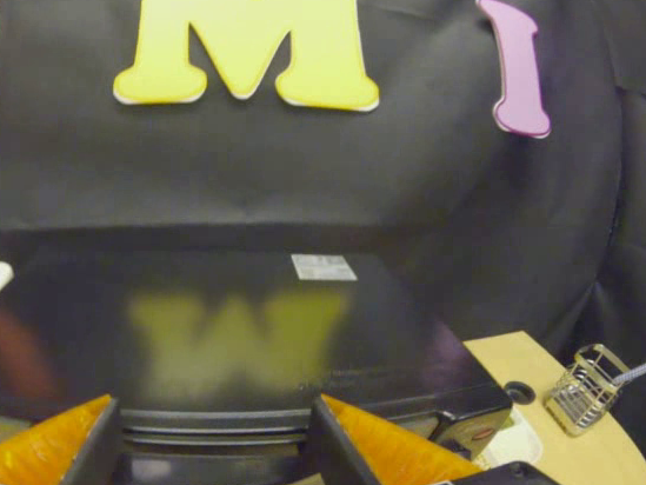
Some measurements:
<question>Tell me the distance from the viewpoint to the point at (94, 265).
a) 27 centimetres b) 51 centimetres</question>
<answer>a</answer>
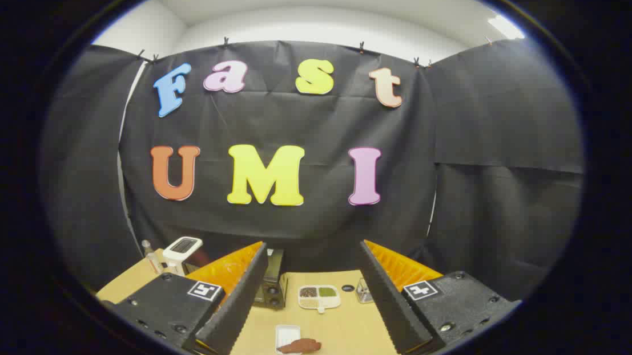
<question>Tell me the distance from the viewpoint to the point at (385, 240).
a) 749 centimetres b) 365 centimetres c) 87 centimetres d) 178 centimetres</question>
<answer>c</answer>
